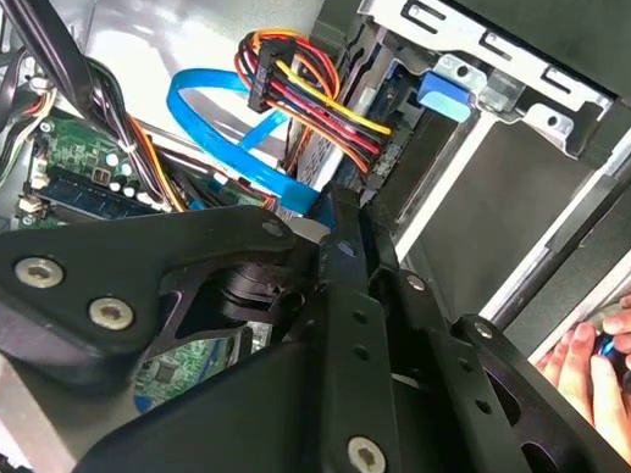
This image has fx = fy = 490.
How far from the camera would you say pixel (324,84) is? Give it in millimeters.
About 210 millimeters
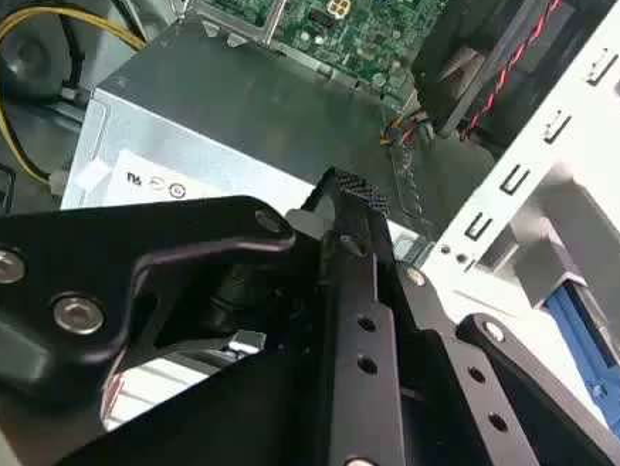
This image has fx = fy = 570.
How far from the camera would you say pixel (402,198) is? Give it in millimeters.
About 248 millimeters
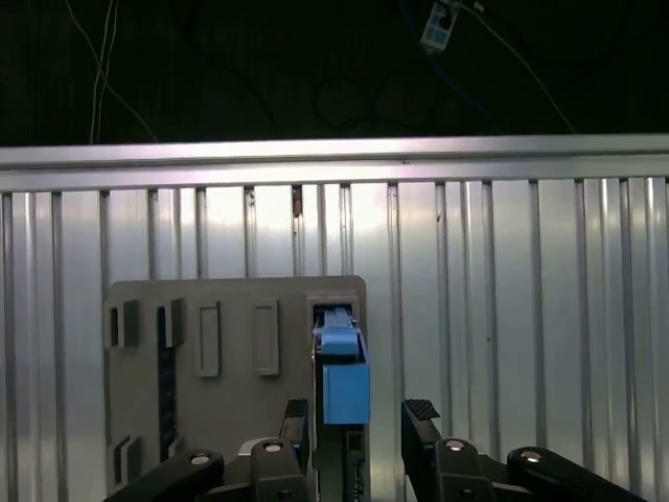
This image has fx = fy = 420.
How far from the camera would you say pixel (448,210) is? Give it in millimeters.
About 347 millimeters
